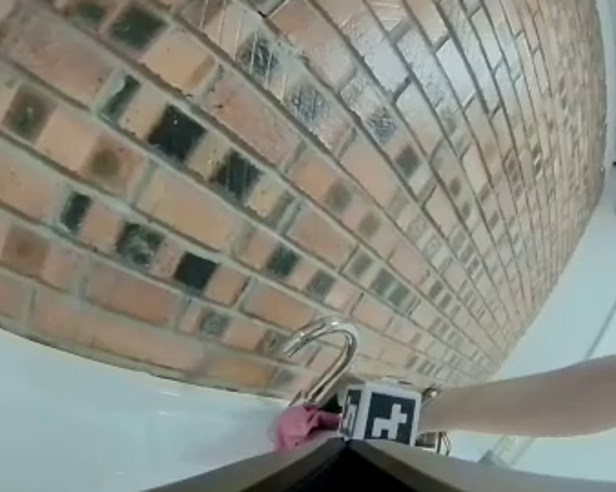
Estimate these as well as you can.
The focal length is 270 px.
Operator: depth check: pixel column 593, row 235 beyond pixel column 379, row 217? Answer yes or no.
Robot: Yes.
Operator: I'm trying to figure out how much farther back pixel column 558, row 82 is than pixel column 152, row 332. Any idea, in inches?
Robot: About 8.7 inches.
Operator: Which is the more faraway one, pixel column 492, row 113 or pixel column 172, row 274?
Robot: Pixel column 492, row 113.
Operator: what depth is pixel column 188, row 157 at
In inches, please.
Robot: About 11.5 inches.
Operator: I'm wondering how far pixel column 152, row 332 is from pixel column 172, row 274. In inches, please.
Robot: About 3.4 inches.
Operator: In three-dimensional space, how far apart are pixel column 492, row 113 and pixel column 379, row 217, in inches?
Robot: About 13.5 inches.
